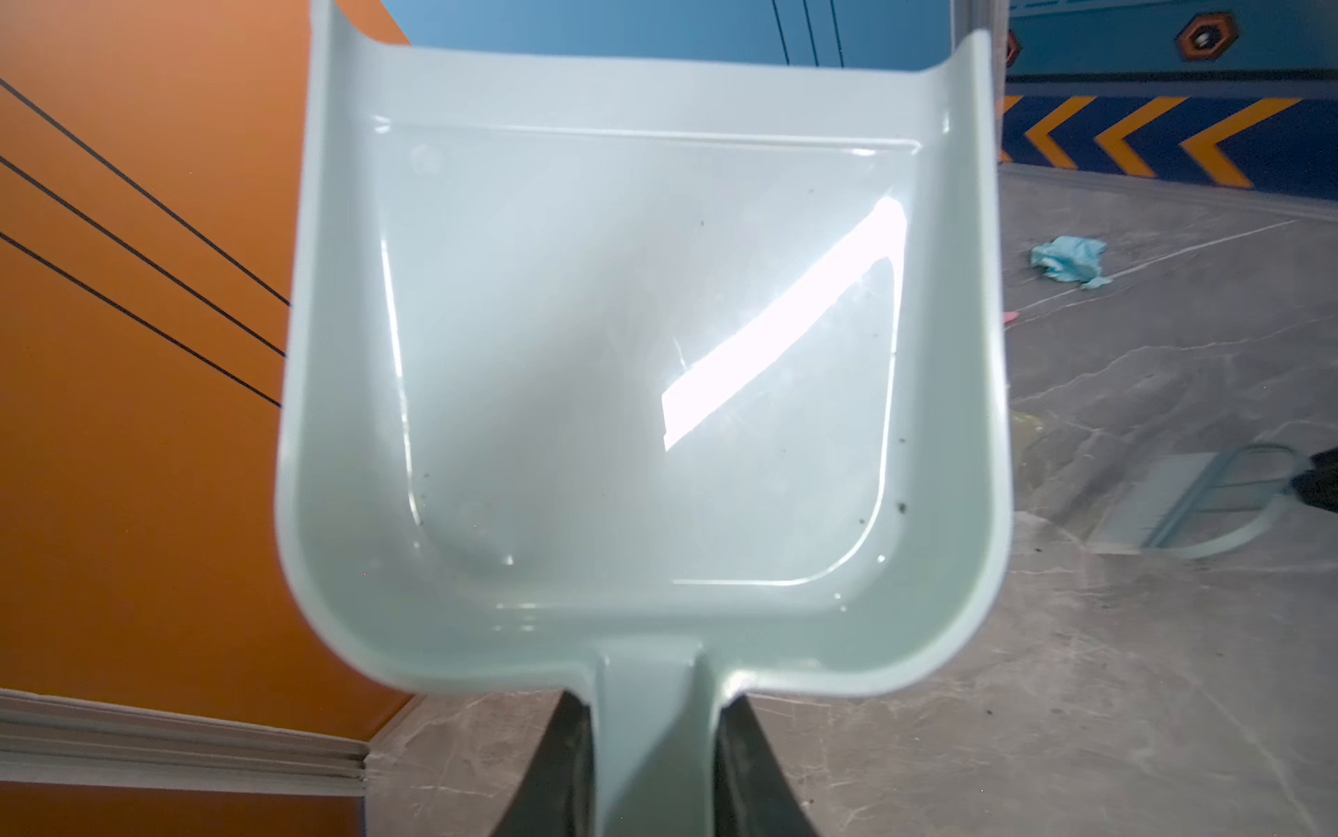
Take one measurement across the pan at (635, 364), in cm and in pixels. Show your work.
True size ≈ 12.4 cm
Edges: (281, 418), (1007, 418)
Size in the image = 1007 - 281 = 726 px
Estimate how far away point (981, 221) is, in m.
0.089
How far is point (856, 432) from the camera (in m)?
0.098
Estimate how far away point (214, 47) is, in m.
0.305
